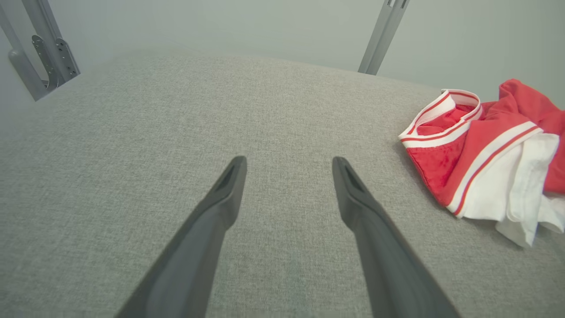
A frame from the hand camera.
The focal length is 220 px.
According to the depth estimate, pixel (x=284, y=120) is 248 mm from the camera.
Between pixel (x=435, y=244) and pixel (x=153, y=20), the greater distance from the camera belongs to pixel (x=153, y=20).
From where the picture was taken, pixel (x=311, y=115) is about 262 mm away.
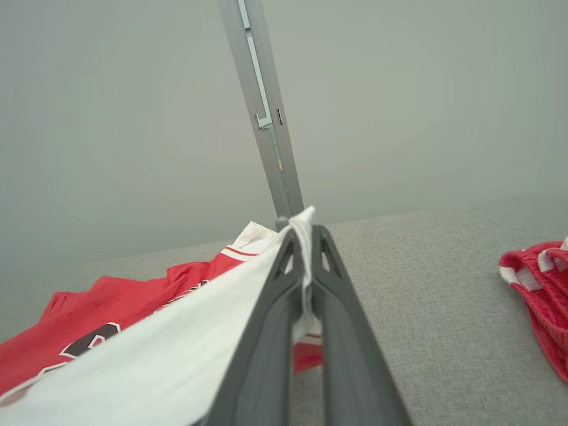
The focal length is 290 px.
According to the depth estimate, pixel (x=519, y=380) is 190 mm from the camera.
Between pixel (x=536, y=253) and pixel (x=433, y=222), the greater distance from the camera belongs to pixel (x=433, y=222).
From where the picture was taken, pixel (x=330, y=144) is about 671 mm away.
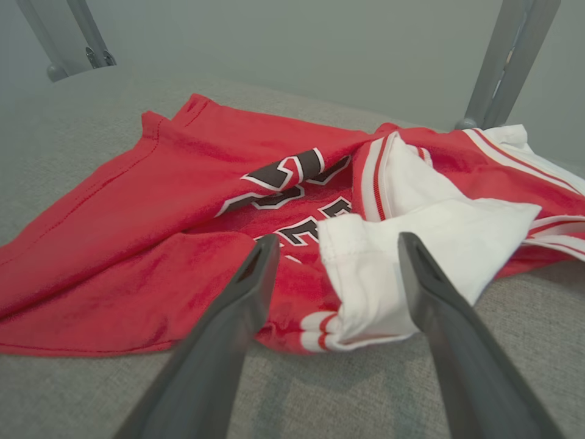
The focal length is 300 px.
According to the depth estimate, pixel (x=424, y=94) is 530 mm from the camera.
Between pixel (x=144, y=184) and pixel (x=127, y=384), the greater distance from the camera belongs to pixel (x=144, y=184).
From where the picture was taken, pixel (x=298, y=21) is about 559 mm away.
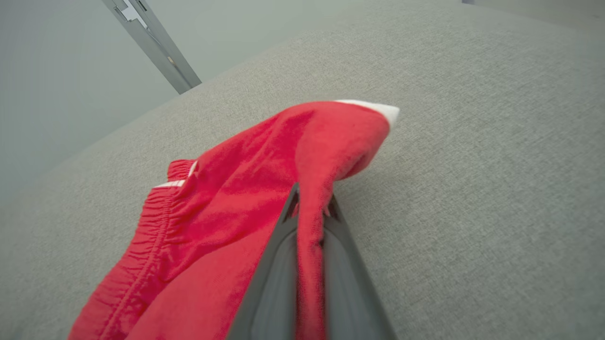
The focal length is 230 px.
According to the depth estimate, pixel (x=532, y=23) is 211 mm from the camera.
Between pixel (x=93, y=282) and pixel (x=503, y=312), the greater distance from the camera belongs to pixel (x=93, y=282).
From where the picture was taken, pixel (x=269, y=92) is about 265 mm away.
